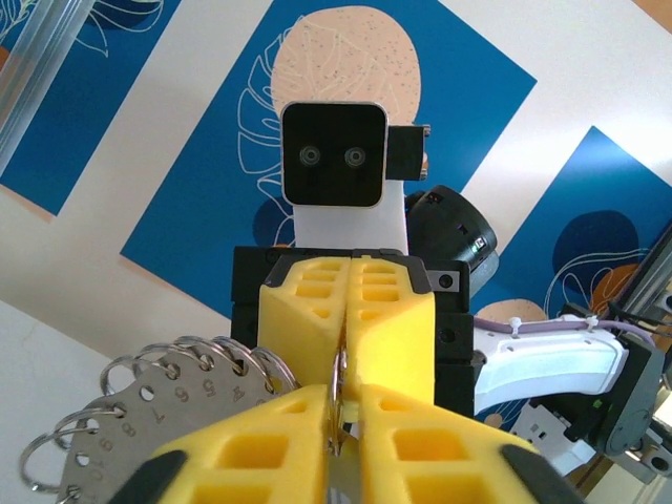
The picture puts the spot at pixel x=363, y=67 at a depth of 650 millimetres.
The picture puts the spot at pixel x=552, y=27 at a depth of 660 millimetres.
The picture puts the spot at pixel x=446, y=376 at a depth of 171 millimetres.
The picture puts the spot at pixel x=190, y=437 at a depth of 68 millimetres.
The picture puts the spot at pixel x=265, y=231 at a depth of 684 millimetres.
